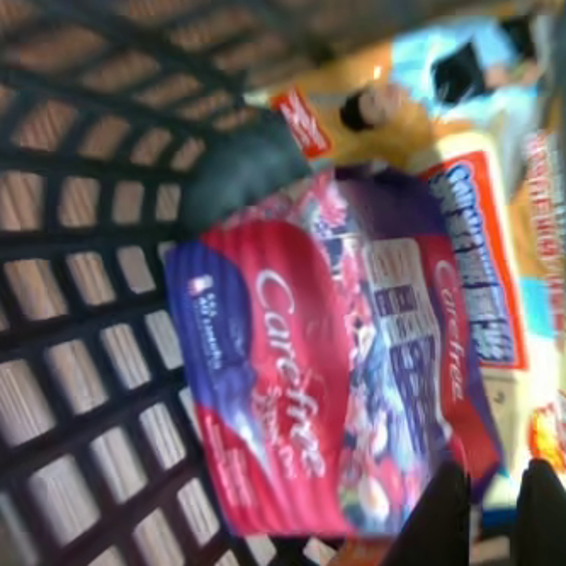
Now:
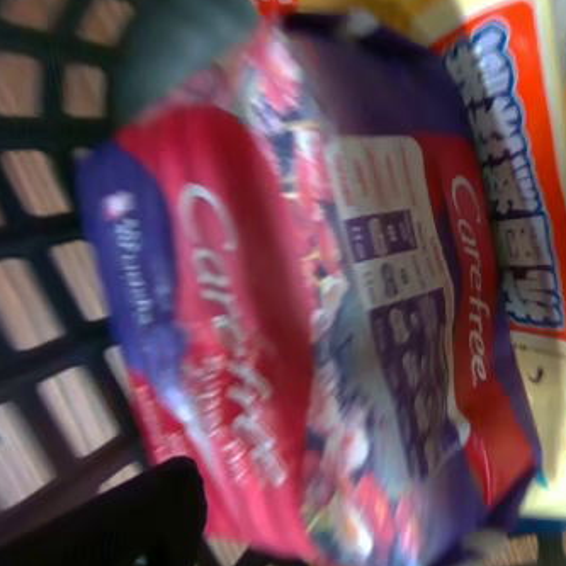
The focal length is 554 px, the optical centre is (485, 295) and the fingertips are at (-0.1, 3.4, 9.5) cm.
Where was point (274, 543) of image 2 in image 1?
[313, 521]
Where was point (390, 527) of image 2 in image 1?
[401, 492]
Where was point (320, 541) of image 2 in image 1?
[350, 513]
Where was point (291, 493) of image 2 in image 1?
[330, 479]
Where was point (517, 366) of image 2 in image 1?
[484, 390]
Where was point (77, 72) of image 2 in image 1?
[164, 189]
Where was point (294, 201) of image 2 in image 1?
[340, 281]
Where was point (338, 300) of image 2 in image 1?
[370, 341]
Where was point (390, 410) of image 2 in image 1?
[402, 410]
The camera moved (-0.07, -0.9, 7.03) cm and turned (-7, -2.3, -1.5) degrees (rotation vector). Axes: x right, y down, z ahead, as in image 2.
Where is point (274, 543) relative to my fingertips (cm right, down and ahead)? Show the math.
In image 1: (313, 521)
Lens distortion: small
With the camera's turn undone = (313, 521) rotated by (7, 2.3, 1.5) degrees = (339, 439)
Shift in y = 439 - 543 = -104 px
Pixels from centre = 439 - 295 = 144 px
Depth = (focal length * move down - pixels from centre * move ahead) / shift = (554 * (-0.9) - 144 * 7.03) / (-104) = (-498.6 - 1012.32) / (-104) = -1510.92 / (-104) = 14.5 cm
Right of the camera = (x - centre x) * depth / focal length = (274 - 485) * 14.5 / 554 = -5.5 cm
Down from the camera = (y - centre y) * depth / focal length = (543 - 295) * 14.5 / 554 = 6.5 cm
Offset = (right, down, depth) - fingertips = (-5.5, 6.5, 14.5) - (-0.1, 3.4, 9.5) = (-5.4, 3.1, 5.0) cm
Is that point where the fingertips would close? no
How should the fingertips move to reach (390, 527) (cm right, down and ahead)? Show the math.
In image 1: (401, 492)
Lens distortion: small
With the camera's turn undone = (401, 492) rotated by (7, 2.3, 1.5) degrees = (422, 416)
Shift in y = 416 - 527 = -111 px
Pixels from centre = 416 - 295 = 121 px
Depth = (focal length * move down - pixels from centre * move ahead) / shift = (554 * (-0.9) - 121 * 7.03) / (-111) = (-498.6 - 850.63) / (-111) = -1349.23 / (-111) = 12.2 cm
Right of the camera = (x - centre x) * depth / focal length = (390 - 485) * 12.2 / 554 = -2.1 cm
Down from the camera = (y - centre y) * depth / focal length = (527 - 295) * 12.2 / 554 = 5.1 cm
Offset = (right, down, depth) - fingertips = (-2.1, 5.1, 12.2) - (-0.1, 3.4, 9.5) = (-2.0, 1.7, 2.7) cm
Is that point where the fingertips would close? no
